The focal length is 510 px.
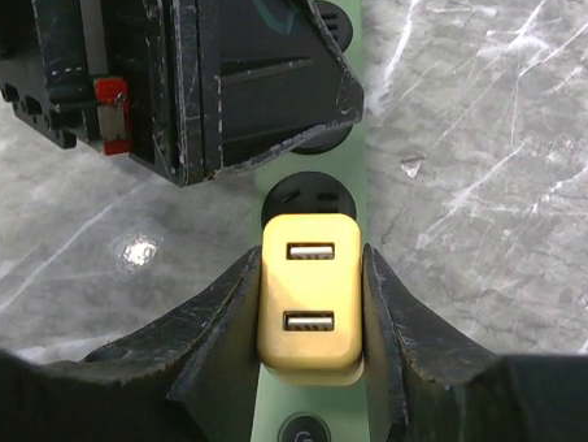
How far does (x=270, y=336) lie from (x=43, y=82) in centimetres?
8.7

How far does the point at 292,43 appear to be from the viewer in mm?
147

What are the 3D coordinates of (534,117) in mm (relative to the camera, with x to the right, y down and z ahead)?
(115, -49, 235)

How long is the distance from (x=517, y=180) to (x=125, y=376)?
0.223 meters

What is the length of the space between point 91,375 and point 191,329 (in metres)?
0.057

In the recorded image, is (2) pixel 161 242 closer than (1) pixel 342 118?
No

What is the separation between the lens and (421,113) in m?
0.242

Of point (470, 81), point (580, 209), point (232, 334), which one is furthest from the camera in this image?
point (470, 81)

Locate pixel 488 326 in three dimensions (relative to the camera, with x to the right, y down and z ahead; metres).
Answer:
(0.080, 0.043, 0.204)

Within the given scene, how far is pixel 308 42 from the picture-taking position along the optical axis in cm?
15.1

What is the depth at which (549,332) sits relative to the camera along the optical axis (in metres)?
0.201

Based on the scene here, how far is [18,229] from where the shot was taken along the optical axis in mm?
244

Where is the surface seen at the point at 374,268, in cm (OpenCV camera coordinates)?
(2.0, 1.2, 12.5)

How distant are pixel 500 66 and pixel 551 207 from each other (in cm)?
7.7

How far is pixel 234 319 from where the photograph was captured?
9.8 cm

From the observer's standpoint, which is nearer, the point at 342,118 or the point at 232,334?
the point at 232,334

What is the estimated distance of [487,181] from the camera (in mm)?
226

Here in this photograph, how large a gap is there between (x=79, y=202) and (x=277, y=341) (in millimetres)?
190

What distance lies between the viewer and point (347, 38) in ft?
0.738

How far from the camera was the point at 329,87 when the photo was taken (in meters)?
0.164

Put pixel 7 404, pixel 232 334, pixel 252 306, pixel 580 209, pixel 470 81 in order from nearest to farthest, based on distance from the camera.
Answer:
pixel 7 404, pixel 232 334, pixel 252 306, pixel 580 209, pixel 470 81

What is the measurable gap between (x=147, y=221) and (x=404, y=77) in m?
0.142

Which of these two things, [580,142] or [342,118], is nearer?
[342,118]
